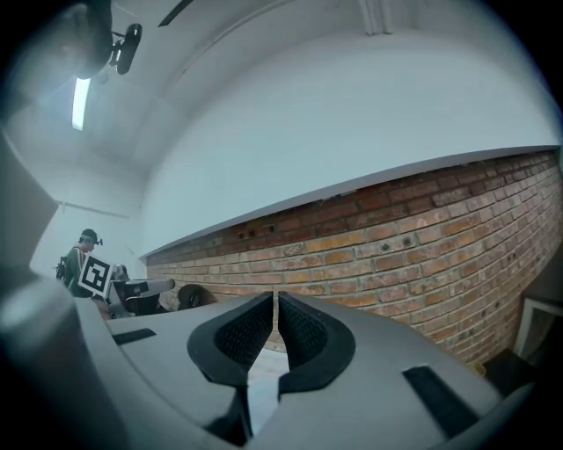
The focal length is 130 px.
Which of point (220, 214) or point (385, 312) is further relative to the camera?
point (220, 214)

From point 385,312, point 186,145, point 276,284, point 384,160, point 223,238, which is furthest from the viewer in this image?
point 186,145

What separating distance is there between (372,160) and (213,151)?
862mm

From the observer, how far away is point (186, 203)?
2.552 feet

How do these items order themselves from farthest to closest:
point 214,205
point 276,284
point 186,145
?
point 186,145
point 214,205
point 276,284

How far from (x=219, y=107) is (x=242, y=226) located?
1.098m

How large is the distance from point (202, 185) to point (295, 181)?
58.8 centimetres

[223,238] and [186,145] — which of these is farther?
[186,145]

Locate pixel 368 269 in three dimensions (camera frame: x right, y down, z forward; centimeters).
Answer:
(31.8, 16.2, 42.0)

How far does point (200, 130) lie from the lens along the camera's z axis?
3.063 ft

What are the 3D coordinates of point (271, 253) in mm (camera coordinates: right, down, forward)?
(-44, 133, 607)

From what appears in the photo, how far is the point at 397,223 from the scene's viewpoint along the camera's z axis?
39.5 cm

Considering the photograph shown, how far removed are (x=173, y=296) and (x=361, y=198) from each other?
1652 millimetres

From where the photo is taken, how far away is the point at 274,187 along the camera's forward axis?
1.583 ft

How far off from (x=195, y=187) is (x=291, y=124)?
67.8 centimetres

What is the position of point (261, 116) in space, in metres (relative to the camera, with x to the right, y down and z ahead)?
(-0.104, -0.587, 0.594)

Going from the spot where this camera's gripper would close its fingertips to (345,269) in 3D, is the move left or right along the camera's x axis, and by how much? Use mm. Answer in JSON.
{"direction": "right", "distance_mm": 249}

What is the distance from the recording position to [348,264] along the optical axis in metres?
0.454

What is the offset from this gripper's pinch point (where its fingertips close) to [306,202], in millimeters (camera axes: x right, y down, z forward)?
(108, -142, 405)

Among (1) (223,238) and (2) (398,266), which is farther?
(1) (223,238)

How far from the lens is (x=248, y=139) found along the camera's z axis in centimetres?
60.0

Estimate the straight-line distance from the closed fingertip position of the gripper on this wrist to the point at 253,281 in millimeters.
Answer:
580

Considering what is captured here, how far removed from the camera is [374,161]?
13.34 inches

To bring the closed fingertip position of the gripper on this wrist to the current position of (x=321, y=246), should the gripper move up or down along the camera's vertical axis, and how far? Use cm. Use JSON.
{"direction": "down", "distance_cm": 3.3}

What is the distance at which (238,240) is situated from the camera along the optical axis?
70.7cm

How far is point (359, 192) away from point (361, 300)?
41.5cm

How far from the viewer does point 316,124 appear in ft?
1.464
